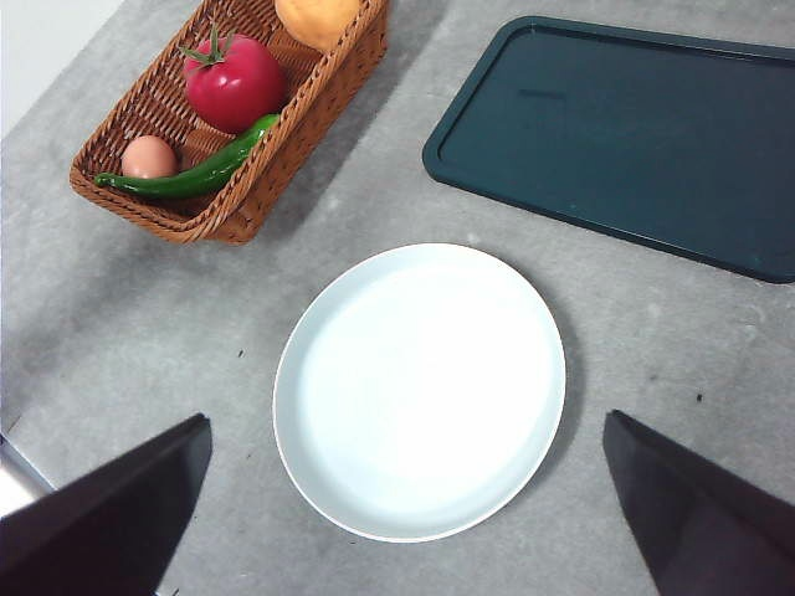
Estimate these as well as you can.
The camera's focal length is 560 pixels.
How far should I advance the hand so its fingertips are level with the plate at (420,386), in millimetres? 200 millimetres
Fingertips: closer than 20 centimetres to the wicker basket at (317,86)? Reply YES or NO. NO
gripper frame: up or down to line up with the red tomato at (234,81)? up
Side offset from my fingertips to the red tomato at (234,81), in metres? left by 0.141 metres
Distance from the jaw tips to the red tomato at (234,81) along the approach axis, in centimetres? 38.6 centimetres
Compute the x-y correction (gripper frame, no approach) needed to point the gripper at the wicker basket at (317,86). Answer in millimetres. left by 68 millimetres; up by 67 millimetres
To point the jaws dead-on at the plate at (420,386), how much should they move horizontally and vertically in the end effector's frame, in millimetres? right by 8 millimetres; down by 107 millimetres
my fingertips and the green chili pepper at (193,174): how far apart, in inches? 15.9 inches
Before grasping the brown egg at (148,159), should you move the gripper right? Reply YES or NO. NO
